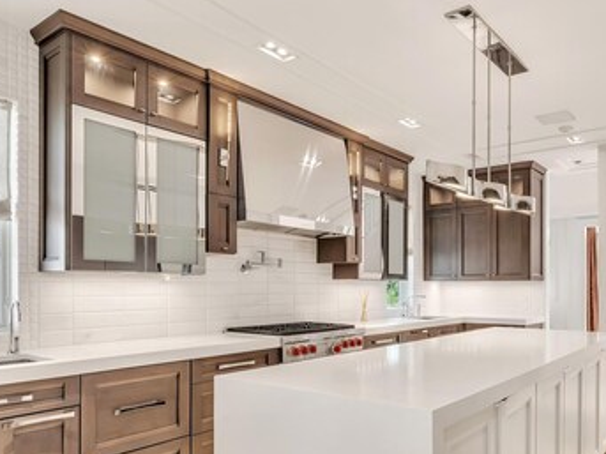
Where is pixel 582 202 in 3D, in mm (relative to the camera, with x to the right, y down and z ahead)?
(3524, -325, 6252)

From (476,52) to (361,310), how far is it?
2.98 m

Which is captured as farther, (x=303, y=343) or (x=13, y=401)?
(x=303, y=343)

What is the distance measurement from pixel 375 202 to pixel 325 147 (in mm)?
941

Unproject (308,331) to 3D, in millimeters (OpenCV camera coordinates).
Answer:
(56, 789, 3979)

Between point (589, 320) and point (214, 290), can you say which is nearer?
point (214, 290)

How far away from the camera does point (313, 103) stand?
4.29 metres

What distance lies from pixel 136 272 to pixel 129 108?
0.97 meters

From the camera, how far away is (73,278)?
3.42m

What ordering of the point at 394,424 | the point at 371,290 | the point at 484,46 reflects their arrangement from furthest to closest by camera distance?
the point at 371,290, the point at 484,46, the point at 394,424

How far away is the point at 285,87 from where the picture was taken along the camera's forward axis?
13.1 feet

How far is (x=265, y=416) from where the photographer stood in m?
1.87

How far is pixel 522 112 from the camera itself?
418 cm

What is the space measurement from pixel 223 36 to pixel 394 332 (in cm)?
275

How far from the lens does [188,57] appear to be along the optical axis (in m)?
3.61

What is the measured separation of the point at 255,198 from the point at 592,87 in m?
2.55

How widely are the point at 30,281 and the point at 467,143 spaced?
392 centimetres

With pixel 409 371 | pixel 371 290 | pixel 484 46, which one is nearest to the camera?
pixel 409 371

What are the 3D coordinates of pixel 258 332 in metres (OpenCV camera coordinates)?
(-0.30, 0.77, 3.88)

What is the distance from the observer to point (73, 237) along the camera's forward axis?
123 inches

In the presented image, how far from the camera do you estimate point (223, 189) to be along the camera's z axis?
12.7 ft

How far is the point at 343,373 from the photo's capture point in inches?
80.9

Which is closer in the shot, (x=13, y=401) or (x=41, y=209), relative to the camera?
(x=13, y=401)
